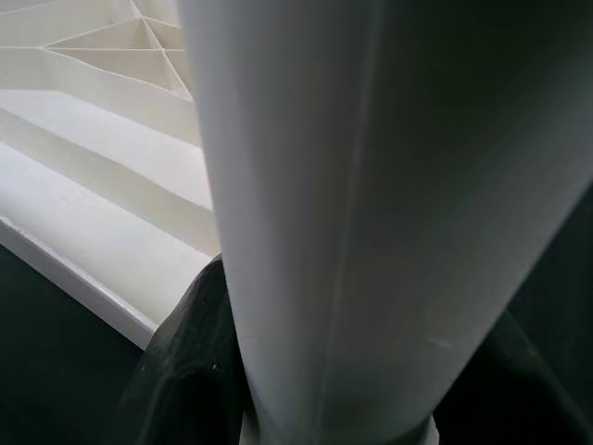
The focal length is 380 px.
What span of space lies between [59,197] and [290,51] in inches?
7.14

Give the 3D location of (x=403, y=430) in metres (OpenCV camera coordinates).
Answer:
(0.017, 0.035, 0.061)

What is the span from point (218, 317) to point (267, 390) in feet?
0.05

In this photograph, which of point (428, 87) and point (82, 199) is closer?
point (428, 87)

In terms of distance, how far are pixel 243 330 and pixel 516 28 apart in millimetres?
54

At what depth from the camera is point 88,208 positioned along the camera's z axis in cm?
18.0

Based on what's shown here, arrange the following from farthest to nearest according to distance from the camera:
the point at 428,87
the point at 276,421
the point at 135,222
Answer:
the point at 135,222 → the point at 276,421 → the point at 428,87

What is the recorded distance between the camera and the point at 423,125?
0.145 ft

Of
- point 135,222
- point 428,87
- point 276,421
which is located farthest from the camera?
point 135,222

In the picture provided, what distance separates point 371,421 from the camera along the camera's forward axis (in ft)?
0.19

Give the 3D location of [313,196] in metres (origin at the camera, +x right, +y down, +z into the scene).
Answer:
(0.002, -0.003, 0.051)

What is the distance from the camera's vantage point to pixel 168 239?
0.558 feet

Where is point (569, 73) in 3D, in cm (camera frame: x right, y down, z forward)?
(3.2, -1.7, 4.4)

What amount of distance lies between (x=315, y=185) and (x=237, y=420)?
40 millimetres

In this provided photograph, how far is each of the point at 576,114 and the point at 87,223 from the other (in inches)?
7.19

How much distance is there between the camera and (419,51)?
0.131 ft

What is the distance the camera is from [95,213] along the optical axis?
178mm

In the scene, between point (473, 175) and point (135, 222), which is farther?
point (135, 222)

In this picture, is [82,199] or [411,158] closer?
[411,158]

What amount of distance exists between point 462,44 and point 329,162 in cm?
1.9

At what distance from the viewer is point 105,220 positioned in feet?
0.58

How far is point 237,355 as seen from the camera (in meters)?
0.06

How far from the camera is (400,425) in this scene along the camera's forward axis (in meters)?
0.06
